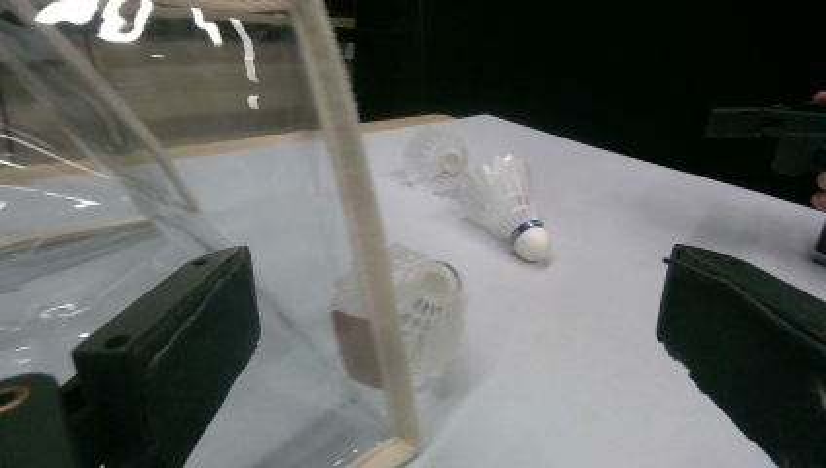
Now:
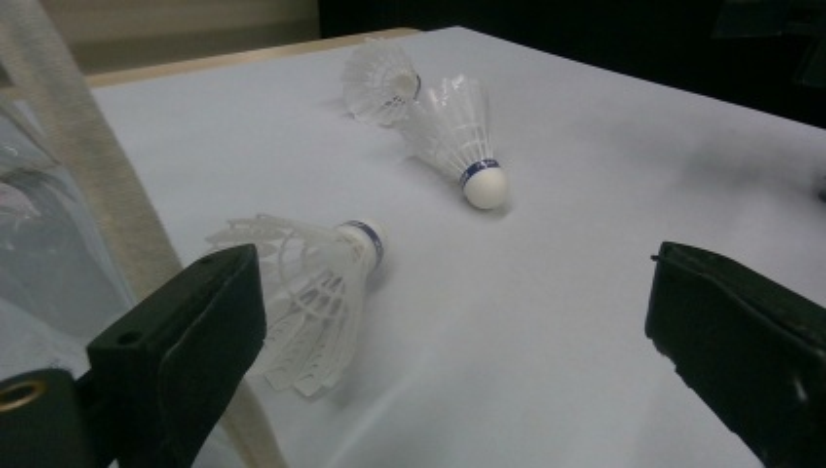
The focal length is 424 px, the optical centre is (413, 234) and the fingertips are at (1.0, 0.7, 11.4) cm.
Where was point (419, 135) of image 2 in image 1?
[475, 201]
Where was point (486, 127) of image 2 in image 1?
[530, 196]
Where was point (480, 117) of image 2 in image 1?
[526, 188]
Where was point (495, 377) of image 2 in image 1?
[557, 384]
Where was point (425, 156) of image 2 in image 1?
[478, 218]
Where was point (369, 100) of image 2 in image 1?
[424, 173]
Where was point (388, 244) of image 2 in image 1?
[457, 285]
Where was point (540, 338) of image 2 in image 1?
[590, 359]
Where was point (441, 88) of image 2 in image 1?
[494, 164]
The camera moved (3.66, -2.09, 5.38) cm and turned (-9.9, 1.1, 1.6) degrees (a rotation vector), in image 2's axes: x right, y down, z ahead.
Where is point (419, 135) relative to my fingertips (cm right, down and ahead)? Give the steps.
In image 1: (475, 201)
Lens distortion: small
Without the rotation = (475, 201) rotated by (9.9, -1.1, -1.6) degrees = (466, 124)
Parallax in x = 466 − 419 = 47 px
Pixels from centre = 466 − 413 = 53 px
Depth = (focal length × move right − pixels from centre × move ahead) / parallax = (424 × 3.66 − 53 × 5.38) / 47 = (1551.84 − 285.14) / 47 = 1266.7 / 47 = 27.0 cm
Right of the camera = (x − centre x) × depth / focal length = (419 − 413) × 27.0 / 424 = 0.4 cm
Down from the camera = (y − centre y) × depth / focal length = (135 − 234) × 27.0 / 424 = -6.3 cm
From the fingertips = (right, down, depth) − fingertips = (0.4, -6.3, 27.0) − (1.0, 0.7, 11.4) = (-0.6, -7.0, 15.6) cm
Between the fingers? no
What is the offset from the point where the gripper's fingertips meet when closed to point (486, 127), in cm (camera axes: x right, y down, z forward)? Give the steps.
In image 1: (530, 196)
Lens distortion: small
Without the rotation = (530, 196) rotated by (9.9, -1.1, -1.6) degrees = (523, 117)
Parallax in x = 523 − 486 = 37 px
Pixels from centre = 523 − 413 = 110 px
Depth = (focal length × move right − pixels from centre × move ahead) / parallax = (424 × 3.66 − 110 × 5.38) / 37 = (1551.84 − 591.8) / 37 = 960.04 / 37 = 25.9 cm
Right of the camera = (x − centre x) × depth / focal length = (486 − 413) × 25.9 / 424 = 4.5 cm
Down from the camera = (y − centre y) × depth / focal length = (127 − 234) × 25.9 / 424 = -6.5 cm
From the fingertips = (right, down, depth) − fingertips = (4.5, -6.5, 25.9) − (1.0, 0.7, 11.4) = (3.5, -7.2, 14.5) cm
Between the fingers? no
